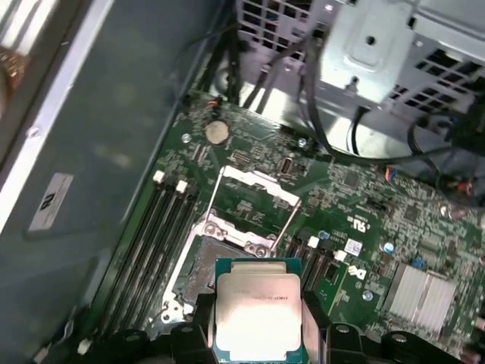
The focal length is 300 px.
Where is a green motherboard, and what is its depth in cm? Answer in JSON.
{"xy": [391, 262], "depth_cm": 25.4}
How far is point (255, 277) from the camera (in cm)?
15.3
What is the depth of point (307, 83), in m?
0.200
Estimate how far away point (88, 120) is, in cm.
15.0
